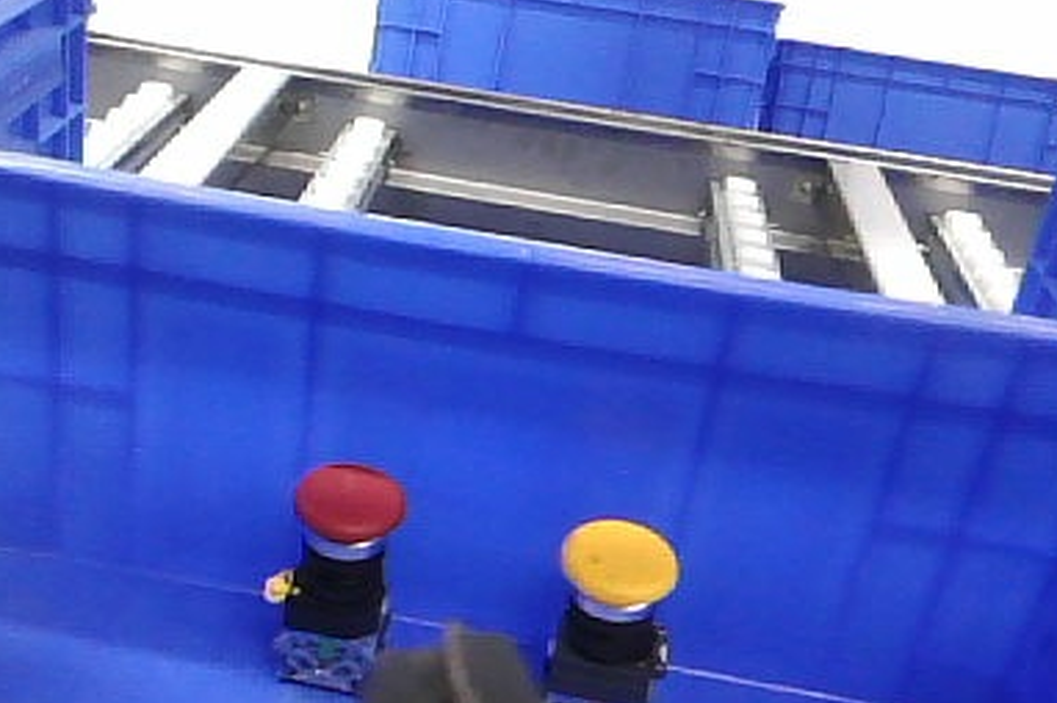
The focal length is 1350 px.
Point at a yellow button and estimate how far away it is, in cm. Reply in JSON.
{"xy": [623, 563], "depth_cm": 42.3}
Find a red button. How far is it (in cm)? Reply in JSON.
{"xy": [352, 502], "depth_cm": 43.7}
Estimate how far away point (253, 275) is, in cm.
44.2
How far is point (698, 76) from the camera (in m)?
1.194
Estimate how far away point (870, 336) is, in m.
0.423
